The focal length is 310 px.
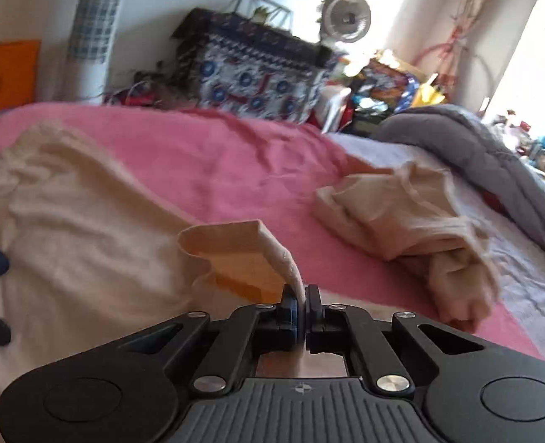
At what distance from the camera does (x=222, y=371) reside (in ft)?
0.204

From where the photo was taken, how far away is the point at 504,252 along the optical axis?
0.542 m

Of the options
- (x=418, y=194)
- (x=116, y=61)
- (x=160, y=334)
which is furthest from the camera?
(x=116, y=61)

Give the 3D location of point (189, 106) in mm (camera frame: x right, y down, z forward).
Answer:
(-340, -457, 1163)

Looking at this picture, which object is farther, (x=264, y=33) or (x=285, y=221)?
(x=264, y=33)

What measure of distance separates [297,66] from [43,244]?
141.8 cm

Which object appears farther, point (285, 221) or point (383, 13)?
point (383, 13)

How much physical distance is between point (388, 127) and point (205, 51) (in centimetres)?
76.7

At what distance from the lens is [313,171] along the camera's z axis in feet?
1.524

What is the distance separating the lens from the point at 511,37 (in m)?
1.493

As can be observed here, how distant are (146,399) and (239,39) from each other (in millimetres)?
1355

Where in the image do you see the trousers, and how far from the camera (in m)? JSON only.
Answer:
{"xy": [66, 223], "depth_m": 0.210}

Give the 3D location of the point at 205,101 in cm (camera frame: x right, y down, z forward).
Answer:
(-29.7, -51.3, 125.3)

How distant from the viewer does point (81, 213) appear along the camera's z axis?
22.1cm

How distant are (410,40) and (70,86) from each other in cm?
232.2

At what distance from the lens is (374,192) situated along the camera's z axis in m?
0.362

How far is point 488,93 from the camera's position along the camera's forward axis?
5.792ft

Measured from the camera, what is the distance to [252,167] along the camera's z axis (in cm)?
40.5
